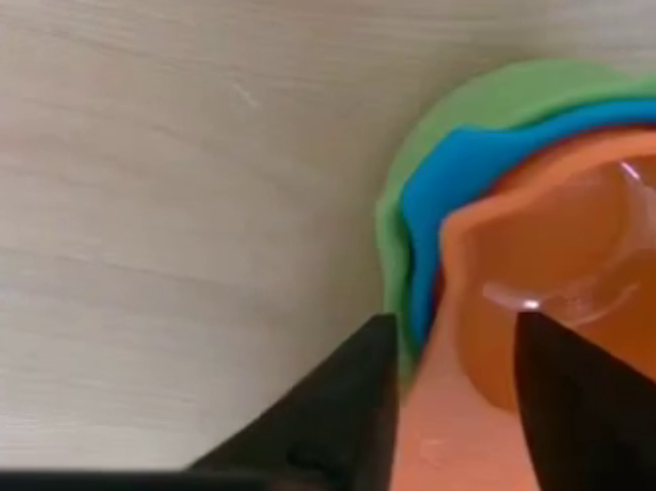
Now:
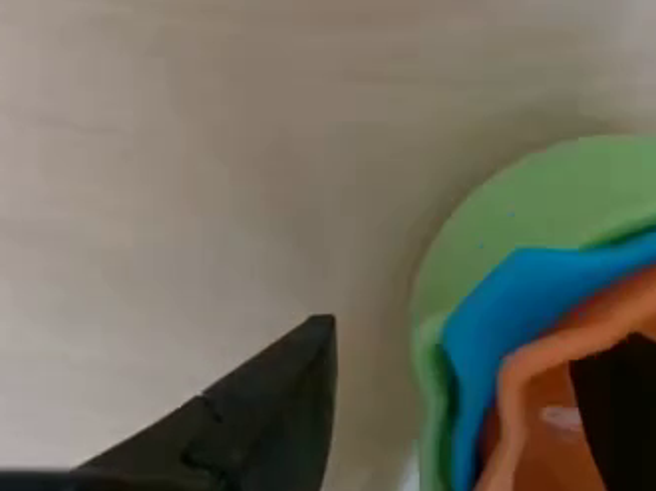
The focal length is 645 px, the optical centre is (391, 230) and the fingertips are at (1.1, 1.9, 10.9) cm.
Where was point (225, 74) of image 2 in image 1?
[239, 6]
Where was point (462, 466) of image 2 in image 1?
[419, 313]
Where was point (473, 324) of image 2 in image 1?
[421, 190]
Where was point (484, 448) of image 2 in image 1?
[435, 297]
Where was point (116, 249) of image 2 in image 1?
[144, 157]
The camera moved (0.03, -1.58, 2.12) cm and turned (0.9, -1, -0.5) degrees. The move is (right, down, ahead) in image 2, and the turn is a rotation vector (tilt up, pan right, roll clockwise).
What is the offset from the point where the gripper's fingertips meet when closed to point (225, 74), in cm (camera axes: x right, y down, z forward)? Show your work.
Match in image 1: (239, 6)
Lens distortion: small
With the camera's turn undone = (239, 6) rotated by (-0.9, 1, 0.5) degrees = (254, 17)
Shift in y = 17 - 74 = -57 px
Pixels from centre = 17 - 230 = -213 px
Depth = (focal length * move down - pixels from centre * move ahead) / shift = (645 * (-1.58) - (-213) * 2.12) / (-57) = (-1019.1 - (-451.56)) / (-57) = -567.54 / (-57) = 10.0 cm
Right of the camera = (x - centre x) * depth / focal length = (225 - 391) * 10.0 / 645 = -2.6 cm
Down from the camera = (y - centre y) * depth / focal length = (74 - 230) * 10.0 / 645 = -2.4 cm
From the fingertips = (right, down, depth) - fingertips = (-2.6, -2.4, 10.0) - (1.1, 1.9, 10.9) = (-3.7, -4.3, -0.9) cm
Would the fingertips close on that exact spot? no
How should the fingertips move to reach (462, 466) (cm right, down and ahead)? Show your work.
Match in image 1: (419, 313)
Lens distortion: small
With the camera's turn undone = (419, 313) rotated by (-0.9, 1, 0.5) degrees = (430, 324)
Shift in y = 324 - 466 = -142 px
Pixels from centre = 324 - 230 = 94 px
Depth = (focal length * move down - pixels from centre * move ahead) / shift = (645 * (-1.58) - 94 * 2.12) / (-142) = (-1019.1 - 199.28) / (-142) = -1218.38 / (-142) = 8.6 cm
Right of the camera = (x - centre x) * depth / focal length = (462 - 391) * 8.6 / 645 = 0.9 cm
Down from the camera = (y - centre y) * depth / focal length = (466 - 230) * 8.6 / 645 = 3.1 cm
From the fingertips = (right, down, depth) - fingertips = (0.9, 3.1, 8.6) - (1.1, 1.9, 10.9) = (-0.2, 1.2, -2.3) cm
Would the fingertips close on that exact spot? maybe
